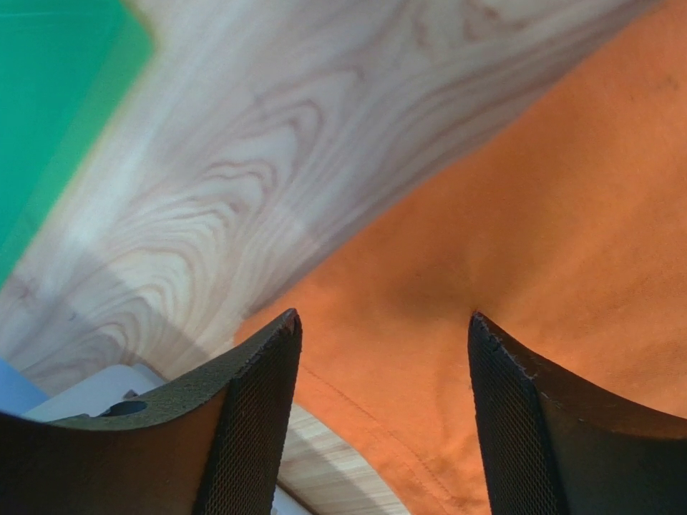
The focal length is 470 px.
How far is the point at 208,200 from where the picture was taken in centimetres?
18.3

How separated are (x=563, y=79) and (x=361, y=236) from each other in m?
0.078

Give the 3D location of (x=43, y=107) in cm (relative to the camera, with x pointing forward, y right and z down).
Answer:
(18.9, -11.5, -5.8)

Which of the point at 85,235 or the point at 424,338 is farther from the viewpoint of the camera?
the point at 85,235

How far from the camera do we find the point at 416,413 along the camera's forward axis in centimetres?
19.0

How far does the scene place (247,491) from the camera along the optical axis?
0.093 meters

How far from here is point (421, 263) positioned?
15.4 centimetres

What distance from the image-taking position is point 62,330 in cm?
29.6

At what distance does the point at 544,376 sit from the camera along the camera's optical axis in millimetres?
88

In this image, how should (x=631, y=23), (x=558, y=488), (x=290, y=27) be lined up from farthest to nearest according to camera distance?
(x=290, y=27) > (x=631, y=23) > (x=558, y=488)

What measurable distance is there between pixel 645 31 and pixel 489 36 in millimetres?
34

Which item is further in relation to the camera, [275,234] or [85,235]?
[85,235]

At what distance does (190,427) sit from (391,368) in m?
0.125

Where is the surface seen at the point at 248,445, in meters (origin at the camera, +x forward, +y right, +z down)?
(0.093, -0.018, 0.037)

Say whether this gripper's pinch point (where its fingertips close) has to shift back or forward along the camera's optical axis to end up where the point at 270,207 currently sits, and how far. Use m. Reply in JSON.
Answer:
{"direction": "forward", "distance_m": 0.023}

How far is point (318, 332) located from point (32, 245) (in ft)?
0.543

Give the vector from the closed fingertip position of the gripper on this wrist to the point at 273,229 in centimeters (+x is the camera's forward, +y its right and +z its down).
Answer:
(2.9, -3.9, -3.1)

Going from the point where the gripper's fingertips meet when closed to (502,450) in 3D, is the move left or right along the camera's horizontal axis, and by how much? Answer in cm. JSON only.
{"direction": "right", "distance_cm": 2.2}

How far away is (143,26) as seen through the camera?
150 mm

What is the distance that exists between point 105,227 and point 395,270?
13.9 centimetres

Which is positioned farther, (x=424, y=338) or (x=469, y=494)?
(x=469, y=494)

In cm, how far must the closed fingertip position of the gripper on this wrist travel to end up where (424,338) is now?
2.9

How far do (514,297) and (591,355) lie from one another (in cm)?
3.2

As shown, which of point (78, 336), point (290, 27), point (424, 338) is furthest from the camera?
point (78, 336)

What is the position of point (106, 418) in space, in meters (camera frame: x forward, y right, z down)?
(0.070, -0.034, 0.023)

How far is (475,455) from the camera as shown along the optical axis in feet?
0.623

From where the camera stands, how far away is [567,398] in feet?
0.252
